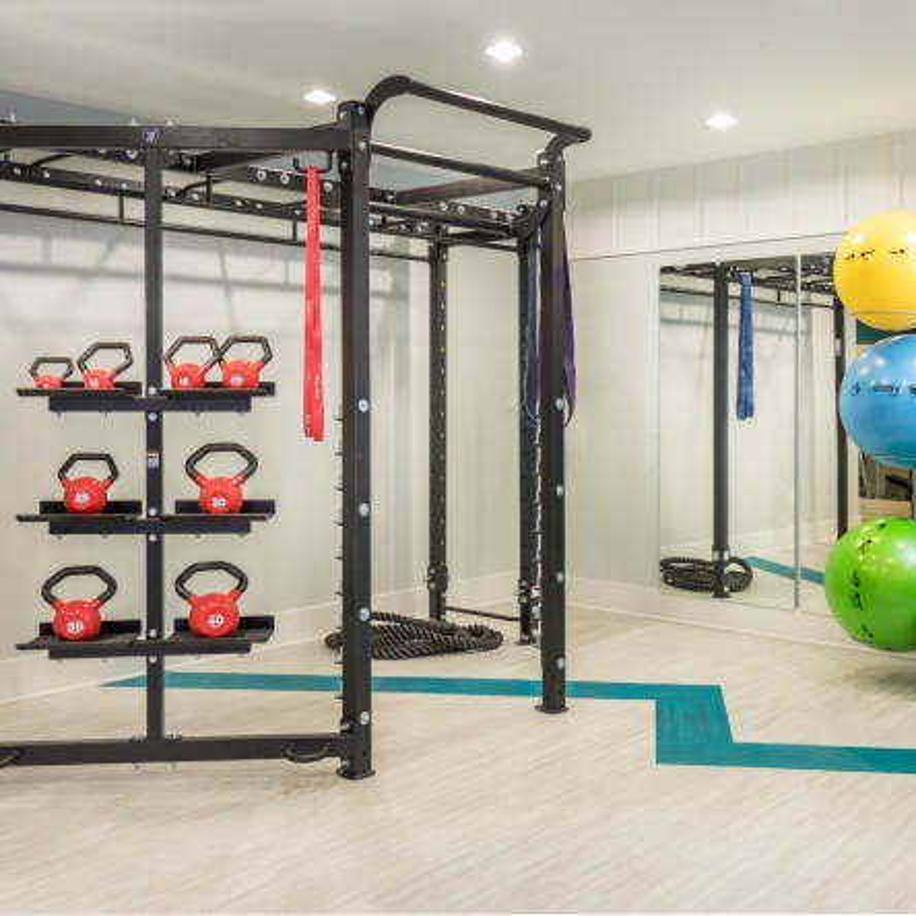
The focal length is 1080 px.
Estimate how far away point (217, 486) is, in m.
3.785
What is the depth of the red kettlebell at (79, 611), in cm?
374.2
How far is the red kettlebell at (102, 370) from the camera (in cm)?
381.8
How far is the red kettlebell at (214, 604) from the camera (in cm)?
374.4
